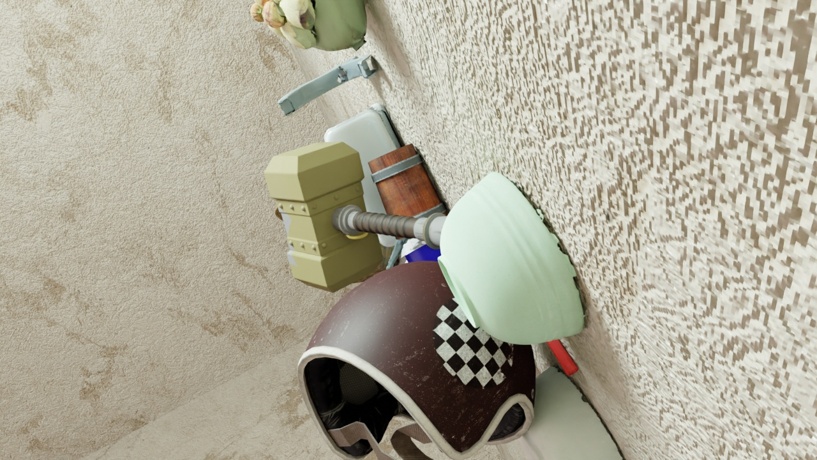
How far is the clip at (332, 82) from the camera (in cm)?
80.3
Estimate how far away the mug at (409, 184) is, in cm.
81.5
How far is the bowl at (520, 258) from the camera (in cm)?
48.8
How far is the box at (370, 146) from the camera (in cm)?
91.7
